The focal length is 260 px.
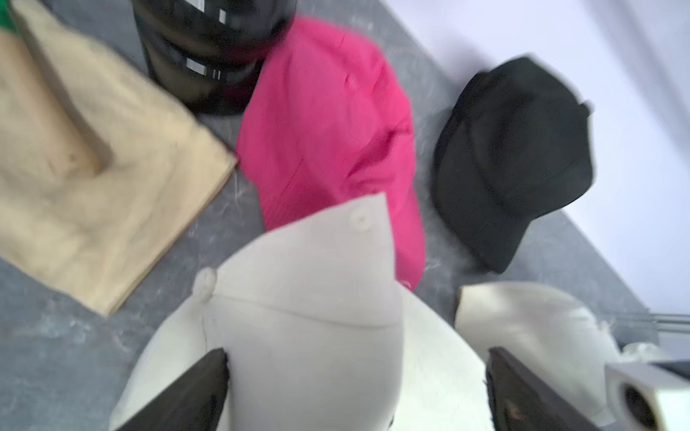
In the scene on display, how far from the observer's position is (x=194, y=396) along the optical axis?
0.077 metres

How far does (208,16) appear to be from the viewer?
0.152m

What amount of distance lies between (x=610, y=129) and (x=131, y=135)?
60.8cm

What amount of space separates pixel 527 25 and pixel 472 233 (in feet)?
0.949

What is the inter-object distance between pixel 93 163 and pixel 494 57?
1.620ft

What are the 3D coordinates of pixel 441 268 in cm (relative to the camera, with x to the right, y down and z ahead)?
(11.7, 6.0, 31.5)

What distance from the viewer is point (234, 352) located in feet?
0.294

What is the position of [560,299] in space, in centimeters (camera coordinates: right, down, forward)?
(23.3, 8.5, 27.9)

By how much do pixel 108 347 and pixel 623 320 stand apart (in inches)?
31.34

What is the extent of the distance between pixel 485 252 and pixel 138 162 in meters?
0.349

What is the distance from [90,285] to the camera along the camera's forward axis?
0.167 meters

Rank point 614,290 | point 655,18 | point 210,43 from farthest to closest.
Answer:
1. point 614,290
2. point 655,18
3. point 210,43

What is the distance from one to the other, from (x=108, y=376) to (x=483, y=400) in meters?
0.217

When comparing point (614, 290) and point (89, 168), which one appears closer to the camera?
point (89, 168)

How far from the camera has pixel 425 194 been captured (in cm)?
33.2

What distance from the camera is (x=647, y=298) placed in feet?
1.943

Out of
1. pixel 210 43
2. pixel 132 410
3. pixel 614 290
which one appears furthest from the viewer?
pixel 614 290

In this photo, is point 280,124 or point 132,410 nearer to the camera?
point 132,410

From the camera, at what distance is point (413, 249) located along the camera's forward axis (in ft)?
0.947

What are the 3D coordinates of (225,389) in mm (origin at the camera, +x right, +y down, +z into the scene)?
(-41, 56, 91)

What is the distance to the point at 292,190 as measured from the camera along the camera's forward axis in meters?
0.228

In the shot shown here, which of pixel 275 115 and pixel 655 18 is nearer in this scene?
pixel 275 115

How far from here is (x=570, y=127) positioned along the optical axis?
28.2 centimetres
